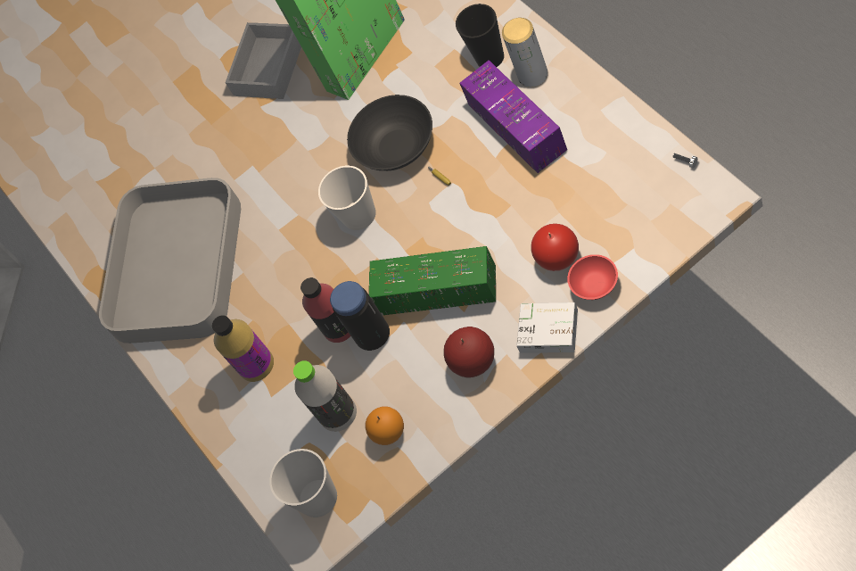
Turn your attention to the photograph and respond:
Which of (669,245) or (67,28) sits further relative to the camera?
(67,28)

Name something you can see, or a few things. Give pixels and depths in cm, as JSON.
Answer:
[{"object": "box", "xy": [514, 116], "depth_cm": 245.9}]

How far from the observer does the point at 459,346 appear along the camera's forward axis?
7.482 ft

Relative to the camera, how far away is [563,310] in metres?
2.314

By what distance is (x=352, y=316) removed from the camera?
230.0cm

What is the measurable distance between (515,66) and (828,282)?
89.1 centimetres

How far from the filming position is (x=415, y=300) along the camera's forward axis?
238.1cm

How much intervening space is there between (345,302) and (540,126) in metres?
0.447

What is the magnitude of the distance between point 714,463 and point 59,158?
137.7cm

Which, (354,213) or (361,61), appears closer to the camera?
(354,213)

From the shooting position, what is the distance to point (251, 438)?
7.833 ft

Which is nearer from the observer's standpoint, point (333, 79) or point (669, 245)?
point (669, 245)

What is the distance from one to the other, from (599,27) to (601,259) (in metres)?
1.245

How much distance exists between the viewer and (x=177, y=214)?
8.654 feet

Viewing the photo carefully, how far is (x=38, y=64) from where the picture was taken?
9.544ft

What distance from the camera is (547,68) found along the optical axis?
255.9cm

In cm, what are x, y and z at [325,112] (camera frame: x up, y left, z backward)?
(30.8, 18.3, -266.0)

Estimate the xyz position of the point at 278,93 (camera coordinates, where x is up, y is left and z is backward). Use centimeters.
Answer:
(34.7, 27.0, -268.6)
